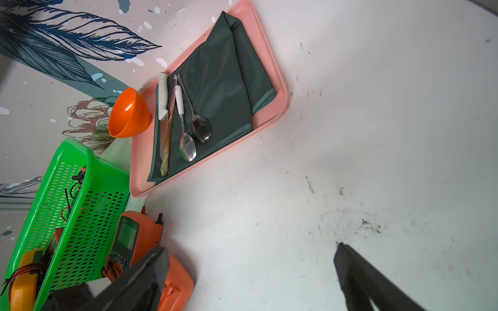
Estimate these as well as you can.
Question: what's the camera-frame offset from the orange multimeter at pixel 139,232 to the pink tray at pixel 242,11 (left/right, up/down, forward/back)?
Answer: 166 mm to the right, 377 mm up, 56 mm forward

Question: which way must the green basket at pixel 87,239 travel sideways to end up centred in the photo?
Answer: Right

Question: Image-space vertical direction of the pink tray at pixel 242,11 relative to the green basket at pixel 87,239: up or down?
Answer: Up

